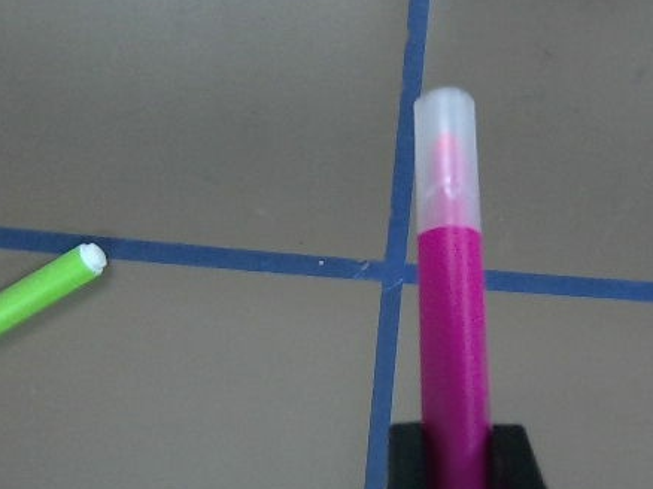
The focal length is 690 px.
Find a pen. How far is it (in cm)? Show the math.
Location: (456, 425)
Edges: (420, 335), (484, 332)
Apparent span = sqrt((484 - 420)**2 + (335 - 332)**2) = 64 px
Physical span ~ 1.4 cm
Distance from the camera = focal length * physical span / apparent span = 690 * 1.4 / 64 = 15.1 cm
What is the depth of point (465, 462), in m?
0.14
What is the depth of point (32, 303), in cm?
31.0
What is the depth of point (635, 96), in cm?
35.1
